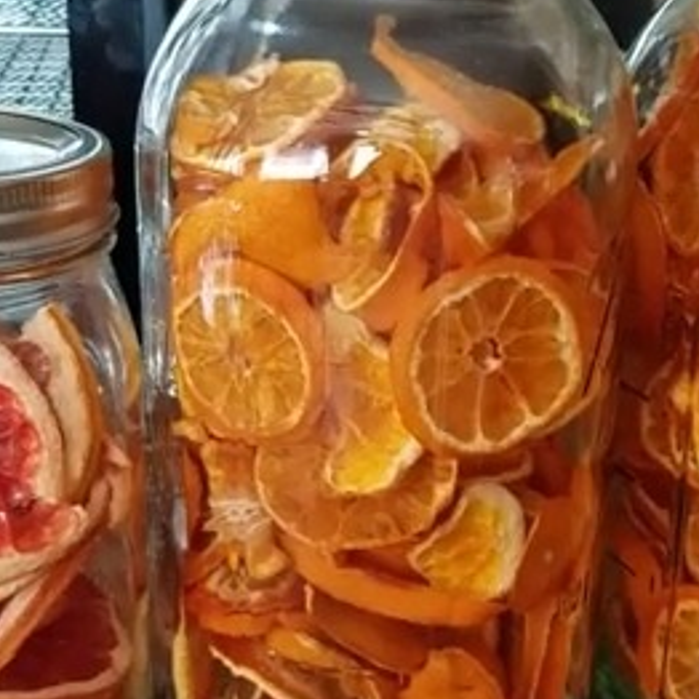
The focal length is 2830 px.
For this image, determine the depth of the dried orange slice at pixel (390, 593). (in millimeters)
Around 653 millimetres

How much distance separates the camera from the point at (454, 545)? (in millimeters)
Around 653 millimetres

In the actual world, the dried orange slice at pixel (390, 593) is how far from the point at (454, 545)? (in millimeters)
Around 18 millimetres

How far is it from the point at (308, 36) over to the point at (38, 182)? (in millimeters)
Around 74 millimetres

